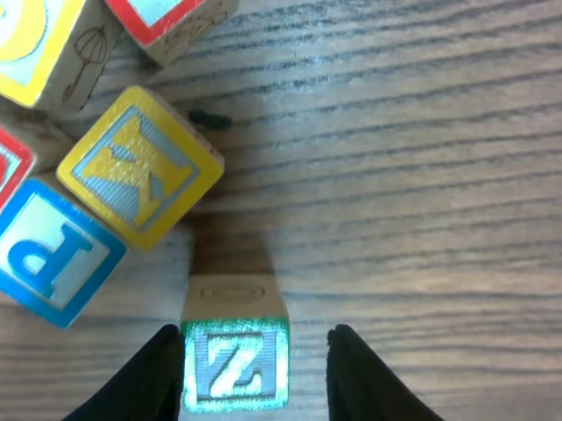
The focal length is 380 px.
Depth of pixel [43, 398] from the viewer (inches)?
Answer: around 5.3 in
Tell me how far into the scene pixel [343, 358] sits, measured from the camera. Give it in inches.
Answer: around 3.1 in
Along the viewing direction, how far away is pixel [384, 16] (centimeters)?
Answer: around 12.3 cm
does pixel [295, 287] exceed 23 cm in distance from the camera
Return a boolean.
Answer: false
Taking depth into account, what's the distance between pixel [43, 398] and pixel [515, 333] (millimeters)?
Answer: around 183 mm
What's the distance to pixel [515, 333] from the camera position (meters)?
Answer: around 0.156 m
